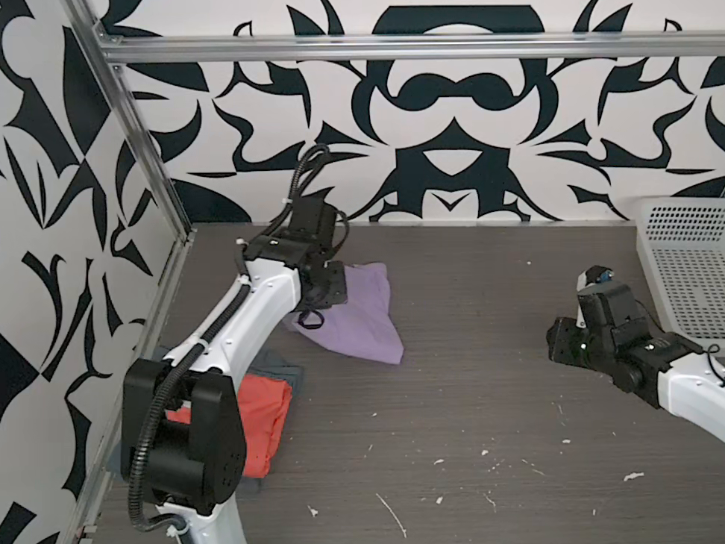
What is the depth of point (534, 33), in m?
0.950
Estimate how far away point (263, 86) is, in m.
1.027
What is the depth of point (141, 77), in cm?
101.5
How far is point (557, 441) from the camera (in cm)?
92.0
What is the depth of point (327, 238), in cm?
76.1
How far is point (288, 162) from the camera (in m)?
1.151
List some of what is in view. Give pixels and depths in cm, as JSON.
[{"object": "white plastic basket", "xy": [722, 280], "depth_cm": 113.9}]
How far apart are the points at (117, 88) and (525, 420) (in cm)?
91.3
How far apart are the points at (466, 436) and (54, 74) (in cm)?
87.2
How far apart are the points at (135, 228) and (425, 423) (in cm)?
68.0
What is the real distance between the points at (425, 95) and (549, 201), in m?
0.372
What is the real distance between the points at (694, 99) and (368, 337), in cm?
74.9
